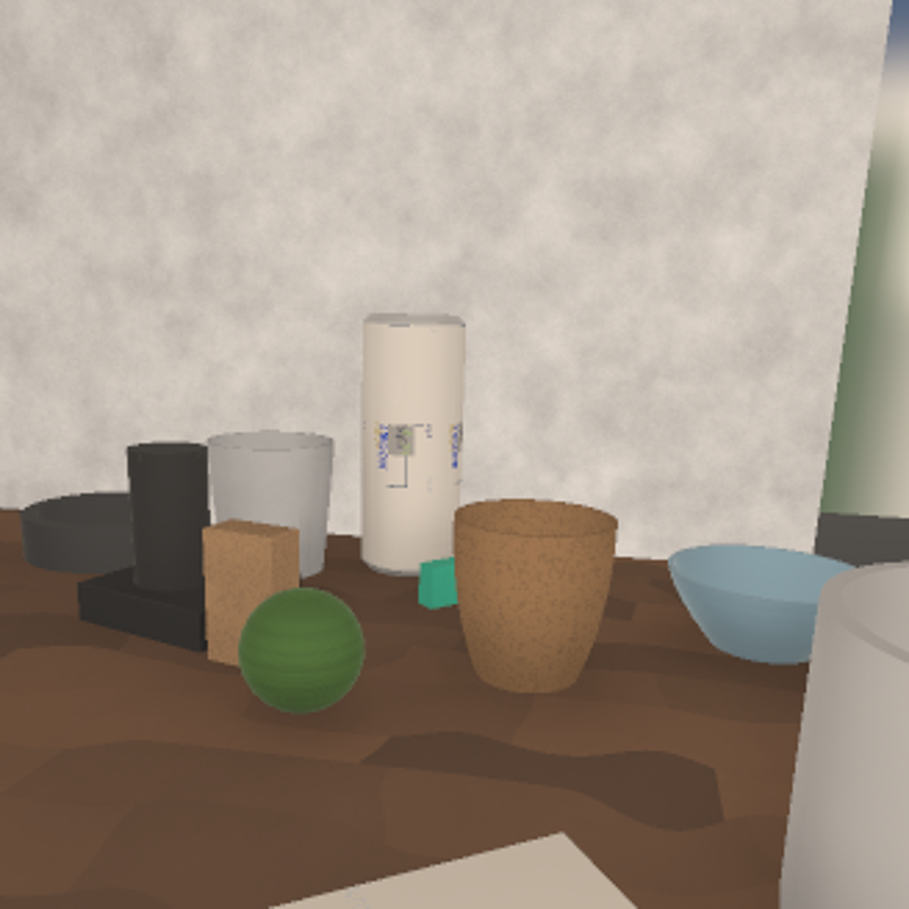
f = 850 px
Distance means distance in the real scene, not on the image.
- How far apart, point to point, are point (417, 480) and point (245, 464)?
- 0.085m
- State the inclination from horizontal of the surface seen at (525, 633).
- 79 degrees
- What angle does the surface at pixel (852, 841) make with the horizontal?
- 90 degrees
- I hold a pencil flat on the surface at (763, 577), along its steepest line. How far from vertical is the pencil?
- 31 degrees
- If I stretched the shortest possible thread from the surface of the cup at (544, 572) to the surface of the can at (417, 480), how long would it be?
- 0.093m
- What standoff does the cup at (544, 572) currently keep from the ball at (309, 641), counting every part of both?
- 0.040m
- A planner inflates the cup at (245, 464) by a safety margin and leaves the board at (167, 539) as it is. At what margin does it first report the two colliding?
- 0.016m
